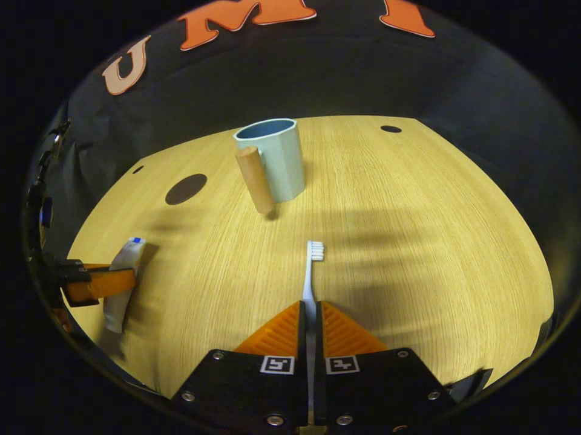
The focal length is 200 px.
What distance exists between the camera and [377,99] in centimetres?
40.6

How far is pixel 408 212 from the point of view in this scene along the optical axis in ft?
0.66

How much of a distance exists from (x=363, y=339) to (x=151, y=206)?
1.346 feet

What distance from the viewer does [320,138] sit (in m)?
0.38

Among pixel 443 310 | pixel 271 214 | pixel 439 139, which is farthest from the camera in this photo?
pixel 439 139

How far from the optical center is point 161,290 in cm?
18.0

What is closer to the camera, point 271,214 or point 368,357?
point 368,357

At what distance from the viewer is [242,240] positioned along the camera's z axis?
214 mm

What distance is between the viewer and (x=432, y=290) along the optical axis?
0.13 m

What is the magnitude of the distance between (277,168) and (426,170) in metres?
0.24

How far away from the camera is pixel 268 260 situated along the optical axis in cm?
19.0

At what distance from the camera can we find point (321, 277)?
167 mm

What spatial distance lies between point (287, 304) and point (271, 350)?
0.251ft

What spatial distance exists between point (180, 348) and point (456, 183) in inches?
17.12

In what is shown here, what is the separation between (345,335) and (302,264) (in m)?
0.10

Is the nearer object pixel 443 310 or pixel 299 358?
pixel 299 358

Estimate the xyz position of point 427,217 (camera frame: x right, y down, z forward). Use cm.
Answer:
(16.0, -0.1, 18.9)

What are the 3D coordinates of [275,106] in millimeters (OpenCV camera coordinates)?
(-51, -355, 469)

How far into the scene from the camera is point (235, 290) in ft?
0.56

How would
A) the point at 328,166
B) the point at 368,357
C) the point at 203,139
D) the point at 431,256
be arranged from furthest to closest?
the point at 203,139
the point at 328,166
the point at 431,256
the point at 368,357

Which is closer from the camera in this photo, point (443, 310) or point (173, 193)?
point (443, 310)

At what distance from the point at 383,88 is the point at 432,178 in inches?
13.85

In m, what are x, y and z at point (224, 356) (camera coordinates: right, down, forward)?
(-0.032, 0.069, 0.062)
